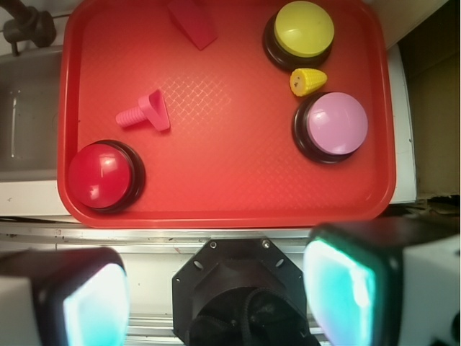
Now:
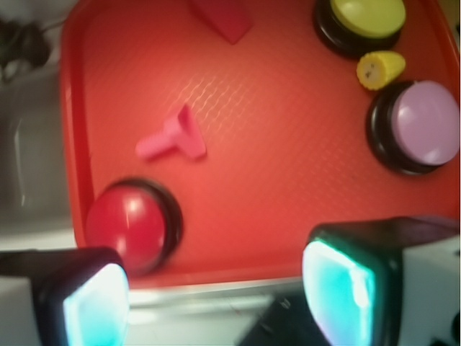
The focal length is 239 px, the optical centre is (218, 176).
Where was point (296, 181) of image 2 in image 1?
[235, 158]
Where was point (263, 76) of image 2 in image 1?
[220, 77]
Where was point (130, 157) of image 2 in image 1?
[110, 126]
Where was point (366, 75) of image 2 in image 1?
[295, 84]
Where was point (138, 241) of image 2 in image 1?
[108, 186]
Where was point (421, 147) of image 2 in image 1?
[325, 139]
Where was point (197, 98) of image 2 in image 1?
[168, 87]
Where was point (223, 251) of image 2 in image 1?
[174, 206]
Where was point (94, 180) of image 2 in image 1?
[78, 141]
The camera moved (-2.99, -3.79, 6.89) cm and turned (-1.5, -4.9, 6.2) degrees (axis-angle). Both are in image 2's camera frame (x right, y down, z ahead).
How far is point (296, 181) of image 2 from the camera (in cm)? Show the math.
Same point in image 1: (235, 158)
Lens distortion: small
Without the rotation = (235, 158) rotated by (1.5, 4.9, -6.2) degrees = (253, 149)
Parallax in x = 253 − 296 = -43 px
Pixels from centre = 253 − 218 = 35 px
Depth = (focal length × move right − pixels from centre × move ahead) ÷ parallax = (239 × (-2.99) − 35 × 6.89) ÷ (-43) = (-714.61 − 241.15) ÷ (-43) = -955.76 ÷ (-43) = 22.2 cm
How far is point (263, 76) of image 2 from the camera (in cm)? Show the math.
Same point in image 1: (220, 77)
Lens distortion: small
Without the rotation = (220, 77) rotated by (1.5, 4.9, -6.2) degrees = (229, 69)
Parallax in x = 229 − 263 = -34 px
Pixels from centre = 229 − 218 = 11 px
Depth = (focal length × move right − pixels from centre × move ahead) ÷ parallax = (239 × (-2.99) − 11 × 6.89) ÷ (-34) = (-714.61 − 75.79) ÷ (-34) = -790.4 ÷ (-34) = 23.2 cm
